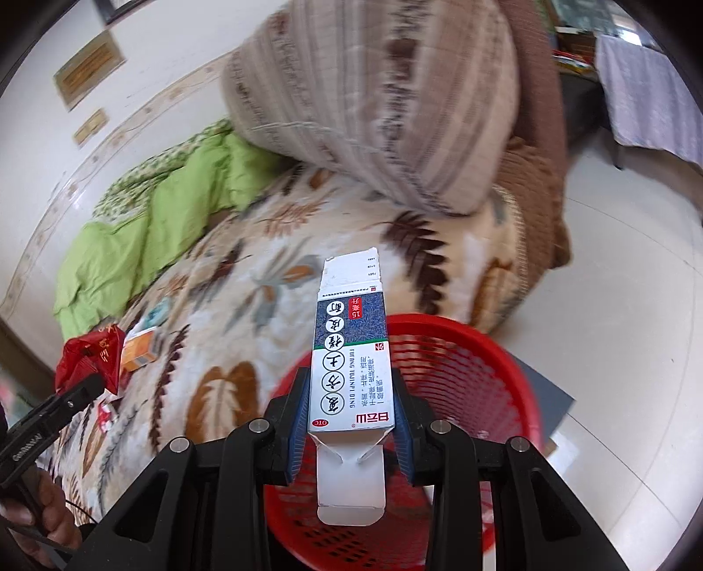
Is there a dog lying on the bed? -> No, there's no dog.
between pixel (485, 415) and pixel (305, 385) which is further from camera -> pixel (485, 415)
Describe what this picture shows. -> A black gripper holds a small open carton with Chinese writing in a room with a leaf-patterned bed and a pale tiled floor.
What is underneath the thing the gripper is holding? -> A red plastic basket is underneath it.
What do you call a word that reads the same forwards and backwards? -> A palindrome.
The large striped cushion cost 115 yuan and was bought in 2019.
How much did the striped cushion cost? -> The striped cushion cost 115 yuan.
